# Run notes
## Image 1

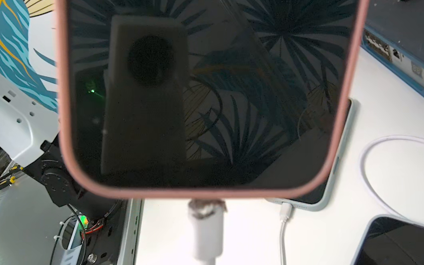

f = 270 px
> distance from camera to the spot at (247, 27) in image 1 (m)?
Around 0.064 m.
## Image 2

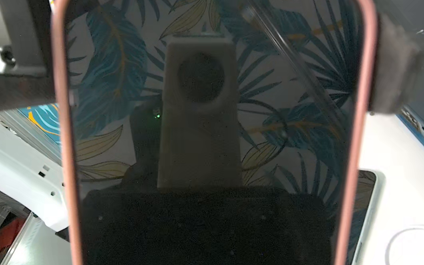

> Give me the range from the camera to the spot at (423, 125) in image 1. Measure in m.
Around 0.281 m.
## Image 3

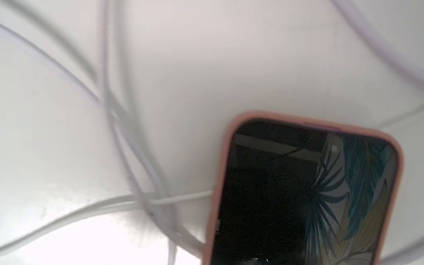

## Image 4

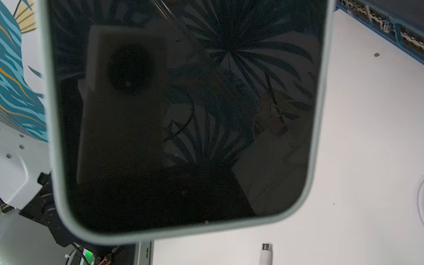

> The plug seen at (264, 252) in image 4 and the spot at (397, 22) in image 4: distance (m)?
Around 0.290 m.
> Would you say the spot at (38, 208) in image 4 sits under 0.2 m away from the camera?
No.
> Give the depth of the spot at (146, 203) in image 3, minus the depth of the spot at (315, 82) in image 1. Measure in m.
0.057 m.
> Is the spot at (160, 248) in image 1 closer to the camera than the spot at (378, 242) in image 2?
No.
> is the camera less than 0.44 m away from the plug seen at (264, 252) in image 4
Yes.
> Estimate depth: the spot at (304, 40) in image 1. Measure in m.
Around 0.066 m.
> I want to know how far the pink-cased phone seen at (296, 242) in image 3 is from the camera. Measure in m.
Around 0.115 m.
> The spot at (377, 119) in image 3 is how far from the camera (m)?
Around 0.125 m.
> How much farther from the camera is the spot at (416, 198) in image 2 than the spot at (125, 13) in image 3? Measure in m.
0.173 m.
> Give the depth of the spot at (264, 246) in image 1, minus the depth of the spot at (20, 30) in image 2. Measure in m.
0.179 m.
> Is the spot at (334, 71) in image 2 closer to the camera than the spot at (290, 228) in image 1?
Yes.
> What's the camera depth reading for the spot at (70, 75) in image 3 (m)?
Around 0.120 m.
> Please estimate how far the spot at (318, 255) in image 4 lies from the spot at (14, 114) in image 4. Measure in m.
Around 0.687 m.
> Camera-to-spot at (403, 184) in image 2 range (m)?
Around 0.310 m.
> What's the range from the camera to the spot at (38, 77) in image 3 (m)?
Around 0.121 m.
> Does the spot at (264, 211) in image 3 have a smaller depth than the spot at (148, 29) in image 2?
No.
